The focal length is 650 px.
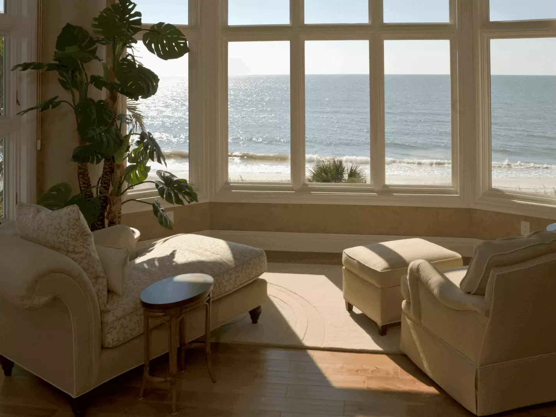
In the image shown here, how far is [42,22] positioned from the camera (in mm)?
5092

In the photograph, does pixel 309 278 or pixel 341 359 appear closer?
pixel 341 359

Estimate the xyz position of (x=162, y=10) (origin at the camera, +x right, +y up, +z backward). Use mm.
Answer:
(-1135, 1954, -6443)

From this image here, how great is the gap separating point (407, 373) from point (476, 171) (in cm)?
298

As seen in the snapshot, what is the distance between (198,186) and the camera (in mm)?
6636

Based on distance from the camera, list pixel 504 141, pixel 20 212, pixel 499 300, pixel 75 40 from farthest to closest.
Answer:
pixel 504 141 → pixel 75 40 → pixel 20 212 → pixel 499 300

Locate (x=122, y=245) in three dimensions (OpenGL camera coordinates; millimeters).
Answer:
(-1020, -242, -4294)

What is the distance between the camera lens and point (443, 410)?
10.6 ft

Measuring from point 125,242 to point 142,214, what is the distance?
6.56 ft

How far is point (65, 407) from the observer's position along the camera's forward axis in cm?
331

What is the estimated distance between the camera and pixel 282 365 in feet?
12.6

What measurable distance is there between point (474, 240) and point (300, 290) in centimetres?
199

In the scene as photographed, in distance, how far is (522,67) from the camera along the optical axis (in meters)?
5.72

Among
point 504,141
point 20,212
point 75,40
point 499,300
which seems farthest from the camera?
point 504,141

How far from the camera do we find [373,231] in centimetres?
652

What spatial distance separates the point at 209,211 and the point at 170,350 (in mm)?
3556

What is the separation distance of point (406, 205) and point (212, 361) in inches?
125

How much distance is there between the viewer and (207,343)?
3.63m

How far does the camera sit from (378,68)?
6.35 metres

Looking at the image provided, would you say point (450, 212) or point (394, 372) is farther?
point (450, 212)

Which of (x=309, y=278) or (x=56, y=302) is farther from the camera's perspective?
(x=309, y=278)

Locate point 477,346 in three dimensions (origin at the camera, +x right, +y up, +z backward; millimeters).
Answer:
(955, -661, -3086)

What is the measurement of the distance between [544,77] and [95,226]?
397cm
